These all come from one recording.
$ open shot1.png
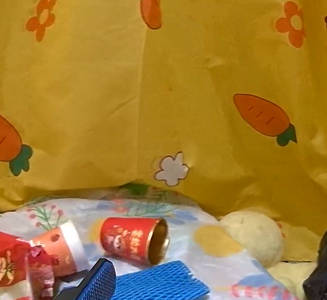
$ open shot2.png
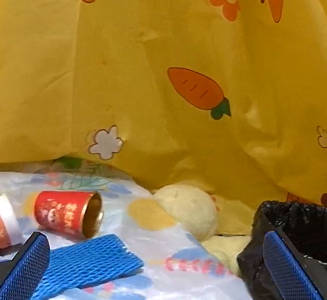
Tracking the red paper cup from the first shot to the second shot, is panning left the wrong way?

no

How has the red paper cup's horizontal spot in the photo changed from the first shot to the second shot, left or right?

left

